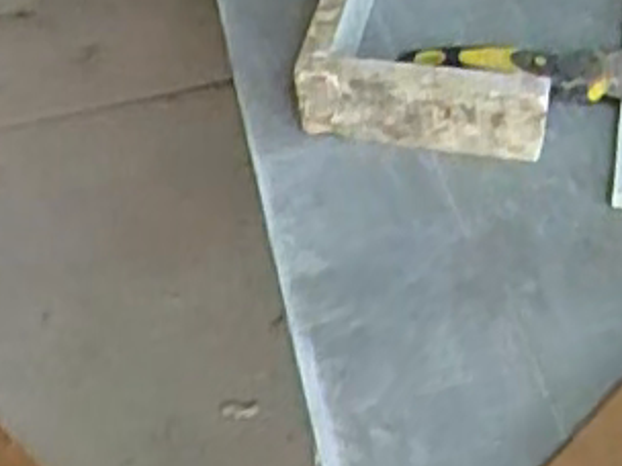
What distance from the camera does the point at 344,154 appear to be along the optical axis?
0.577 metres

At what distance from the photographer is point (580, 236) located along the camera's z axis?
531 mm

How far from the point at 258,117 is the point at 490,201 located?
0.414ft

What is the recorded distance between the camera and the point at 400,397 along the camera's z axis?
485 mm

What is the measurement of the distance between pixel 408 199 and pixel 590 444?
6.02 inches

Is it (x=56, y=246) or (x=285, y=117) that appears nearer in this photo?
(x=285, y=117)

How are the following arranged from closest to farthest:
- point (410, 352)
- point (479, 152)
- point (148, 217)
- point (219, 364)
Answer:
point (410, 352) → point (479, 152) → point (219, 364) → point (148, 217)

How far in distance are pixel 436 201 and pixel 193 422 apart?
92.5cm

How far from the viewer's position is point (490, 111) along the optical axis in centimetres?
54.1

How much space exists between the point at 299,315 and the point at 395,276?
0.152 ft

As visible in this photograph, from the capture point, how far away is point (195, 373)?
57.27 inches

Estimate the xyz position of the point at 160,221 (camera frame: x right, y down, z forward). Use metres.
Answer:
(-0.205, -0.016, 1.604)

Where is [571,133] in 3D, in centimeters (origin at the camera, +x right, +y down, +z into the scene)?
(12.7, -4.8, 56.2)

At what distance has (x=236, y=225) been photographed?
1.565 m

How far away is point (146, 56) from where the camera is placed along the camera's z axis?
172.9 centimetres

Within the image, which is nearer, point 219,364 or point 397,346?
point 397,346

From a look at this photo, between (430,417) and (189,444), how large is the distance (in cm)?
96.6

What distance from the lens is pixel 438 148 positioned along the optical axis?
0.569 meters

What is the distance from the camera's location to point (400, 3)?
66.3 cm

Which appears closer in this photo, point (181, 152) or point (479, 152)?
point (479, 152)

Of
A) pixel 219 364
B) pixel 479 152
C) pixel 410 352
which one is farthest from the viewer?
pixel 219 364

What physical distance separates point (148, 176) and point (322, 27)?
1096 mm

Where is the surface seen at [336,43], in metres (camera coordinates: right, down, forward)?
(0.013, -0.095, 0.580)
